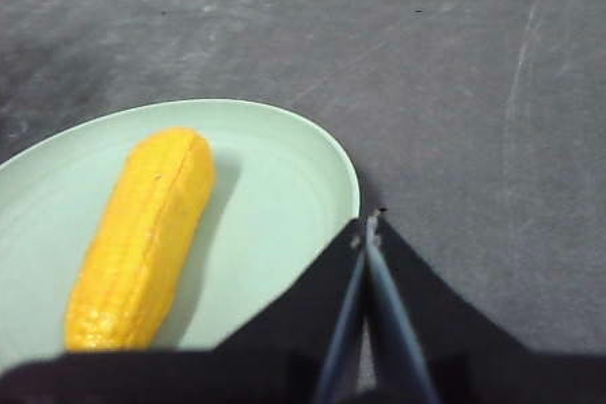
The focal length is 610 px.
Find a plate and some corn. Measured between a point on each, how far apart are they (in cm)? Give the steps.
Plate: pixel (6, 251), depth ≈ 29.8 cm
Corn: pixel (122, 293), depth ≈ 23.3 cm
Gap in the image plane ≈ 8.3 cm
Depth gap = 29.8 − 23.3 = 6.5 cm
Straight-line distance = √(gap in the image plane² + depth gap²) = √(8.3² + 6.5²) = 10.5 cm
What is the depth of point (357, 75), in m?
0.43
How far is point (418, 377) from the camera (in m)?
0.08
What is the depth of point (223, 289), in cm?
27.4
